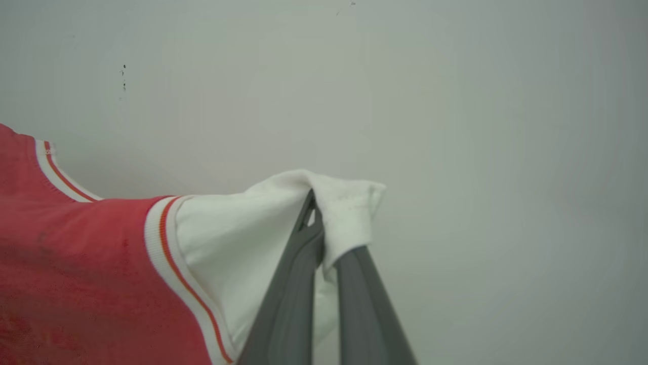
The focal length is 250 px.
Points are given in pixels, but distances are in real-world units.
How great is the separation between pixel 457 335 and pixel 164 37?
0.66 m

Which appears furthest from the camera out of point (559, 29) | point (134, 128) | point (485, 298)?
point (485, 298)

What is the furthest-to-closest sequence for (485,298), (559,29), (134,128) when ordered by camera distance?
(485,298) → (134,128) → (559,29)

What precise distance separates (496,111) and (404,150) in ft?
0.39

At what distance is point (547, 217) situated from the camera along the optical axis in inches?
15.33

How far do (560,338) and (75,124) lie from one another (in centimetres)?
91.1

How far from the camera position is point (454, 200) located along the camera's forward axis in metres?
0.38

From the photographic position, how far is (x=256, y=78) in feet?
1.11

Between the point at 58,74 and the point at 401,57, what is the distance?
0.49 m

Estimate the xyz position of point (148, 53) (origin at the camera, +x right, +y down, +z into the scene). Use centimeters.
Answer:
(-24.3, -17.6, 33.5)

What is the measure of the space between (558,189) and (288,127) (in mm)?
422

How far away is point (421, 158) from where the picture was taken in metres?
0.36

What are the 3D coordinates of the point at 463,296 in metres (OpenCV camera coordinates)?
(0.239, 0.198, 0.416)

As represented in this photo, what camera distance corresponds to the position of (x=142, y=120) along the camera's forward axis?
0.36 m

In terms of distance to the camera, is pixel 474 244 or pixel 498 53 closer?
pixel 498 53

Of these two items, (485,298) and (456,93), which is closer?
(456,93)

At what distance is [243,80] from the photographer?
340mm

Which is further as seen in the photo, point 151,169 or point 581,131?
point 151,169

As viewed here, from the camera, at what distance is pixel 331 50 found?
30.6 centimetres

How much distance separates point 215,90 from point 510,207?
0.48 m

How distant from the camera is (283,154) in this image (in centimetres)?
36.7

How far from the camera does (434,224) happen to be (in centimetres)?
39.0

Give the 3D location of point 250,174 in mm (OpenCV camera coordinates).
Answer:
(-110, -9, 374)
